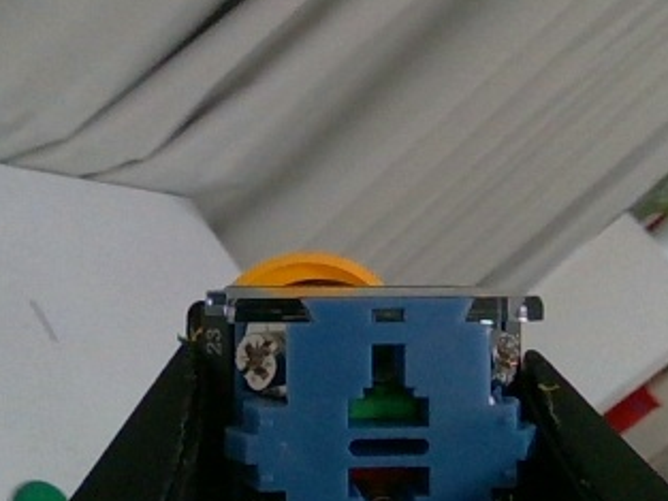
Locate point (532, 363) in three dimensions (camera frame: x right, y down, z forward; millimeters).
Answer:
(22, 12, 98)

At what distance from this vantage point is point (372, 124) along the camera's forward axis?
0.991 meters

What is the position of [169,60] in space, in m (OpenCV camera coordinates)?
(-0.140, -0.161, 0.705)

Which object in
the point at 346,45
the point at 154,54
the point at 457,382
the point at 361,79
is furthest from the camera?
the point at 361,79

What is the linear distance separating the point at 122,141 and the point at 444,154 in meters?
0.532

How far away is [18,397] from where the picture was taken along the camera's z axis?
0.541 meters

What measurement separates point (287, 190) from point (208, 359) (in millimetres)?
935

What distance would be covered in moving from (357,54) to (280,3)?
0.199m

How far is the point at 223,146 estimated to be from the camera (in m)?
0.880

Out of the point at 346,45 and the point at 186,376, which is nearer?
the point at 186,376

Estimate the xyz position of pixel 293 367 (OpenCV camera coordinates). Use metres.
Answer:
(-0.004, 0.012, 0.086)

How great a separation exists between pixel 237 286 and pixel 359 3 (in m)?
0.707

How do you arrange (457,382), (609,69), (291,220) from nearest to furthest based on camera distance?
1. (457,382)
2. (291,220)
3. (609,69)

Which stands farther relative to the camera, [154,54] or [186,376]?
[154,54]

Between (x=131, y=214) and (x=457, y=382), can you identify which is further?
(x=131, y=214)

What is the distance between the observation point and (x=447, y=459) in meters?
0.088

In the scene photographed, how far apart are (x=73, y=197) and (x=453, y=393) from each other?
72.8 centimetres

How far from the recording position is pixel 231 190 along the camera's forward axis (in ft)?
3.268

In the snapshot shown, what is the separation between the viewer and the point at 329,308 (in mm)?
87

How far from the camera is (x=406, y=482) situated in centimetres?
9.0

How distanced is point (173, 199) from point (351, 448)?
881mm

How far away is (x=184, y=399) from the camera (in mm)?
86

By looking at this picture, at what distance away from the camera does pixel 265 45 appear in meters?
0.790
